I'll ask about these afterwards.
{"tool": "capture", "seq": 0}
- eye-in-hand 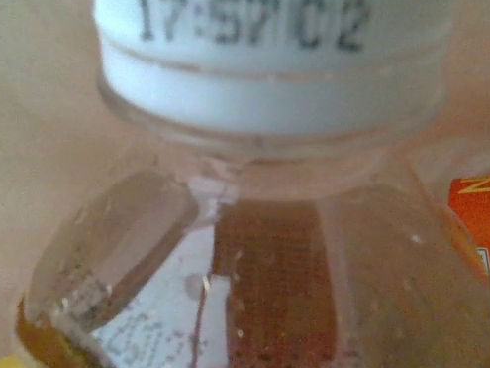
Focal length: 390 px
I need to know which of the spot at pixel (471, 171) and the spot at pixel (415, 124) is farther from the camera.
spot at pixel (415, 124)
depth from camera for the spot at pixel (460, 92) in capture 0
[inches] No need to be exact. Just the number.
9
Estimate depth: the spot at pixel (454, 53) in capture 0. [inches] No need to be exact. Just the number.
9
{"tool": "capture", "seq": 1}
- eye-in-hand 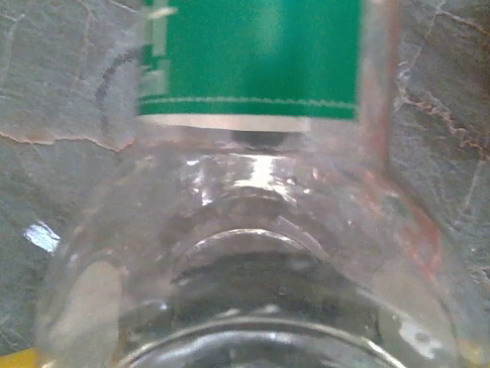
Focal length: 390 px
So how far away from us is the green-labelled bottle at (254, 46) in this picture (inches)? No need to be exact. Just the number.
3
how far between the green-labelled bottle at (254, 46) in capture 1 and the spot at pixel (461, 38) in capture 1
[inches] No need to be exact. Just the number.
2
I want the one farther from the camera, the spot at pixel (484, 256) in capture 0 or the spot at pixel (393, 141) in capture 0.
spot at pixel (393, 141) in capture 0
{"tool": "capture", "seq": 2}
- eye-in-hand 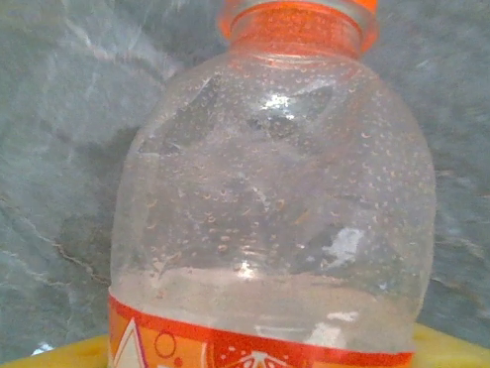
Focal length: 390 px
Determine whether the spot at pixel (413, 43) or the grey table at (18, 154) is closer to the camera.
grey table at (18, 154)
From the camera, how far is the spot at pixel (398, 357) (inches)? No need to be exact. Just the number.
2
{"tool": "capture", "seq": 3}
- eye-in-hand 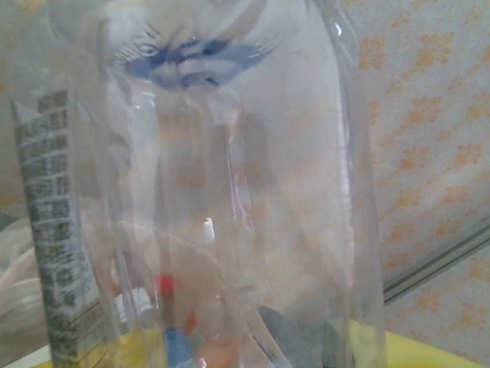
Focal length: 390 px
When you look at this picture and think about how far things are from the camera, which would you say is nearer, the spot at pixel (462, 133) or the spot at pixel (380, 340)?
spot at pixel (380, 340)
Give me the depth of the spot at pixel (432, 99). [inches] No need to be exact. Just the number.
23
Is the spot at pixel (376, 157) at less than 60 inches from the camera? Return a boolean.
True
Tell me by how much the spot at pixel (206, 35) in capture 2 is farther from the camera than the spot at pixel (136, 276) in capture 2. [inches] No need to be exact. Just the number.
3
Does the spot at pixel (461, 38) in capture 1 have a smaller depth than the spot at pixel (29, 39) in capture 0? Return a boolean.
True
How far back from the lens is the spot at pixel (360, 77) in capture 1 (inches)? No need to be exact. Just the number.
4
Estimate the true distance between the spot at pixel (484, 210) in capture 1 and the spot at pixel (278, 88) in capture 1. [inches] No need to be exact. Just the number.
3
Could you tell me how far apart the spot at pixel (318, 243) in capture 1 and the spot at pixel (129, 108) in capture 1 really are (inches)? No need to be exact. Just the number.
2
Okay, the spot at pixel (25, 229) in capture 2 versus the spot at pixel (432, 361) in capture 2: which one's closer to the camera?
spot at pixel (432, 361) in capture 2
